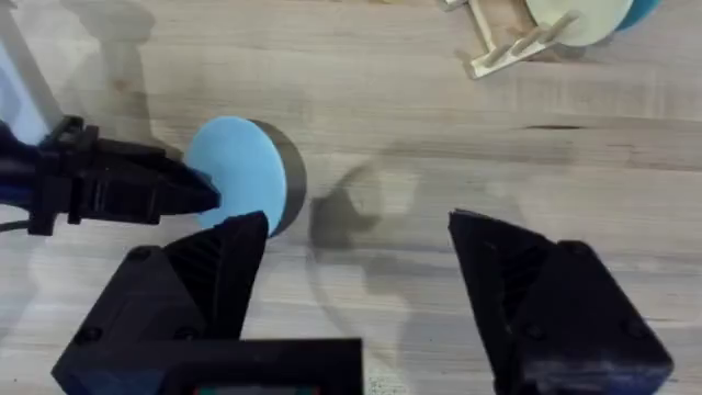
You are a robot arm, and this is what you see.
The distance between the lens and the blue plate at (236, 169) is 363 mm.
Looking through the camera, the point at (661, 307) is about 369 mm away.
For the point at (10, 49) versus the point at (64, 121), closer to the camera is the point at (10, 49).
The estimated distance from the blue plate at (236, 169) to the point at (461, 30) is 240 mm.
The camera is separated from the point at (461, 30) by 364 mm.
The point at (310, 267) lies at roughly 379 mm from the camera.
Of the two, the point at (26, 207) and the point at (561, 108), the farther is the point at (561, 108).
